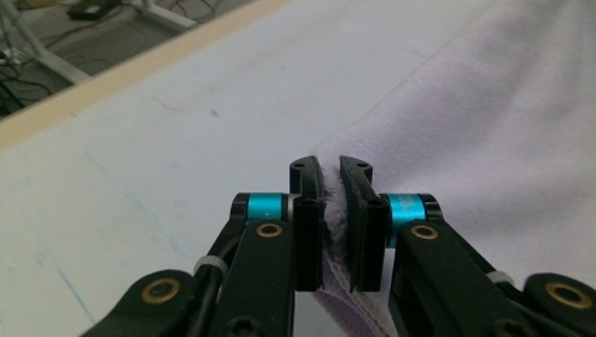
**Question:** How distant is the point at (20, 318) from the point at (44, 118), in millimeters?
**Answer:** 189

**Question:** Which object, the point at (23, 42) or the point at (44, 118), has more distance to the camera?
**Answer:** point at (23, 42)

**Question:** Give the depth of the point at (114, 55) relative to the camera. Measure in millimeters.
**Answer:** 1401

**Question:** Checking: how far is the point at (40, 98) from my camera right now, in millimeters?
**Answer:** 1208

